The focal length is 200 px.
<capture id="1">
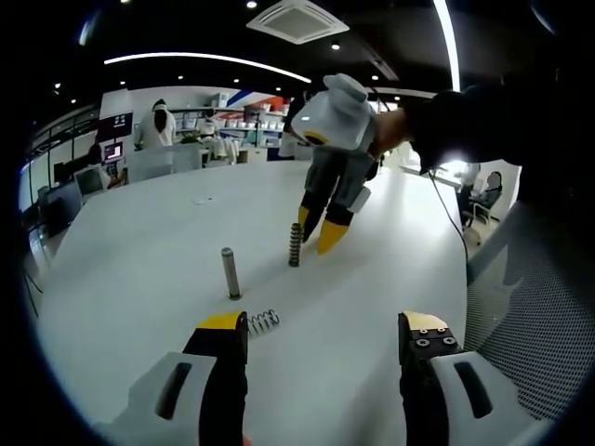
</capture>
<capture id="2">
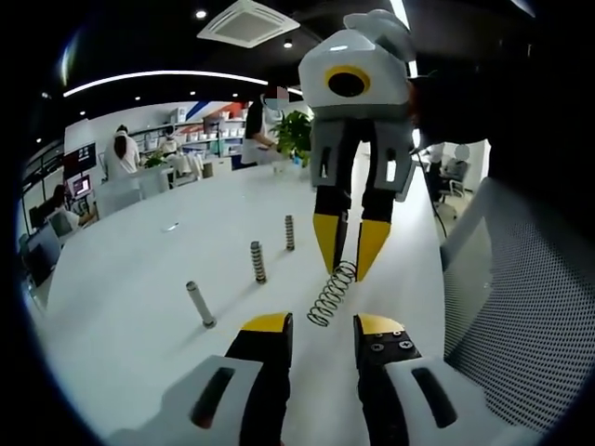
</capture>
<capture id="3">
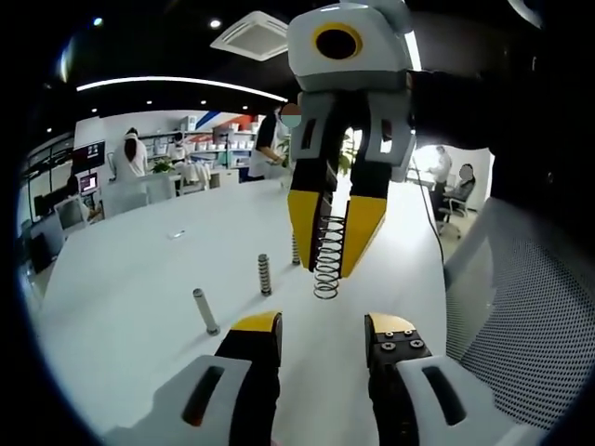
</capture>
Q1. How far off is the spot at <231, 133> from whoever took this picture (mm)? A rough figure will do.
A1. 3115

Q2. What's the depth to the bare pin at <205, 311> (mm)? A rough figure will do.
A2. 164

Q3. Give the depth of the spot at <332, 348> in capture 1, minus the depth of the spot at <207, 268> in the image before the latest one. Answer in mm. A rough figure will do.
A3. -121

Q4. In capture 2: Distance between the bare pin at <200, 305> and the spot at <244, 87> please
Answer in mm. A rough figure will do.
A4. 5200

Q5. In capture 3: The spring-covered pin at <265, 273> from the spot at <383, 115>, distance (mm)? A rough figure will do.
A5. 218

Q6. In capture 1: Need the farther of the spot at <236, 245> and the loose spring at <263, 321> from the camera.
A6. spot at <236, 245>

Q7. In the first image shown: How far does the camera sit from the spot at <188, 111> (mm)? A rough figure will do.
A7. 2865

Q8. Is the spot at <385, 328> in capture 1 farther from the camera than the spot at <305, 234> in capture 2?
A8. No

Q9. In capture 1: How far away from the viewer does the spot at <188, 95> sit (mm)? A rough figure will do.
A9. 2735

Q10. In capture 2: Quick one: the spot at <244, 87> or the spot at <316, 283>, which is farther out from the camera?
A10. spot at <244, 87>

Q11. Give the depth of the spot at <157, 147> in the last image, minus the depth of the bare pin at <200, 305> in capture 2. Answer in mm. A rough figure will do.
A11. 2599

